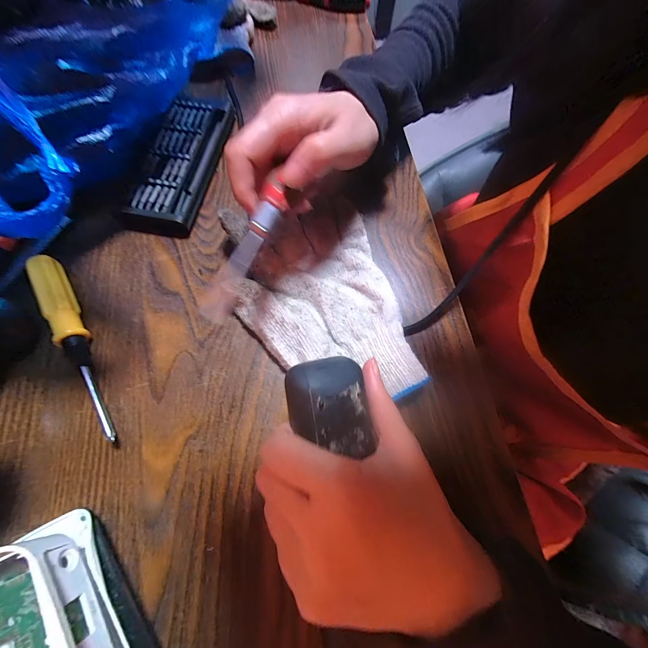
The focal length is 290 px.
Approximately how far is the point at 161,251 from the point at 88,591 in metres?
0.22

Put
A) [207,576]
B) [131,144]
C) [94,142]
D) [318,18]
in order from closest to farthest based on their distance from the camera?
[207,576]
[94,142]
[131,144]
[318,18]

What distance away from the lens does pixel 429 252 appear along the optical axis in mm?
259

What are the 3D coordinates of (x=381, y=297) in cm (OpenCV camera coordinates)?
(4.4, -2.1, 22.1)

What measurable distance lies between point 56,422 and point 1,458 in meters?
0.04

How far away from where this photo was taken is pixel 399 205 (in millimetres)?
278

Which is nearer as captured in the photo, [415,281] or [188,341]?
[188,341]

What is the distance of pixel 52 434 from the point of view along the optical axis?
196mm

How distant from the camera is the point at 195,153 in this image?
27.0 cm

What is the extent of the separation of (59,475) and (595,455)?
37.1 cm

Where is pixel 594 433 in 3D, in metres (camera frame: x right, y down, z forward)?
(0.195, 0.079, 0.206)

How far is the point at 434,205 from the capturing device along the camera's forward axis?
0.48m

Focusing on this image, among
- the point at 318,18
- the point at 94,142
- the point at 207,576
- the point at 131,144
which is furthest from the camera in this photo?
the point at 318,18

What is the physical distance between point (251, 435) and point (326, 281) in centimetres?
13.0

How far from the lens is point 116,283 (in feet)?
0.77

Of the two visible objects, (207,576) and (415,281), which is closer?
(207,576)

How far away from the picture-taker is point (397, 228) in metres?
0.27

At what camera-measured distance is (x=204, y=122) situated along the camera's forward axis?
0.931 feet

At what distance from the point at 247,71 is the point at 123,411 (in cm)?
38.2

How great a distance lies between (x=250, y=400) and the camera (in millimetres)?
209

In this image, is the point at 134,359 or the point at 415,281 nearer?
the point at 134,359

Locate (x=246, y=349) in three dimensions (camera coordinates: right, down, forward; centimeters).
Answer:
(-6.0, 2.0, 22.2)

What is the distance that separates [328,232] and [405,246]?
0.240 ft
